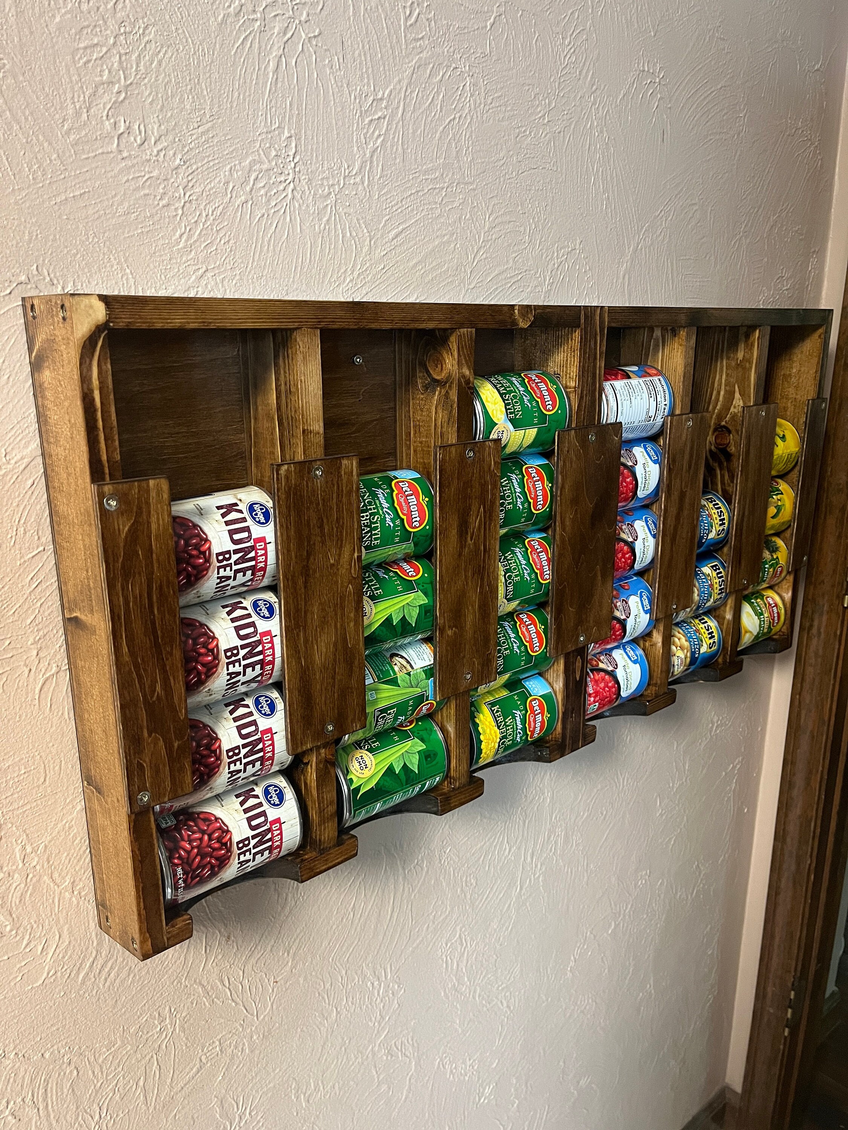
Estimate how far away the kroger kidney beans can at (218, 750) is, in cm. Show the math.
Edge pixels: (155, 806), (290, 760)
Real size ≈ 12.3 cm
Apparent size = √((290 − 155)² + (806 − 760)²) = 143 px
Focal length ≈ 890 px
Depth = focal length × real size ÷ apparent size = 890 × 12.3 ÷ 143 = 76.6 cm
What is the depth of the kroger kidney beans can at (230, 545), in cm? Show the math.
Edge pixels: (223, 491), (223, 595)
Real size ≈ 8.5 cm
Apparent size = 595 − 491 = 104 px
Depth = focal length × real size ÷ apparent size = 890 × 8.5 ÷ 104 = 72.7 cm
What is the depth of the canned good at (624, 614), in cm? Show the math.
Edge pixels: (633, 576), (605, 649)
Real size ≈ 10.3 cm
Apparent size = √((633 − 605)² + (649 − 576)²) = 78 px
Depth = focal length × real size ÷ apparent size = 890 × 10.3 ÷ 78 = 117.5 cm
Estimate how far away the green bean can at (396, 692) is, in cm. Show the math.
Edge pixels: (429, 638), (339, 745)
Real size ≈ 14.2 cm
Apparent size = √((429 − 339)² + (745 − 638)²) = 140 px
Depth = focal length × real size ÷ apparent size = 890 × 14.2 ÷ 140 = 90.3 cm
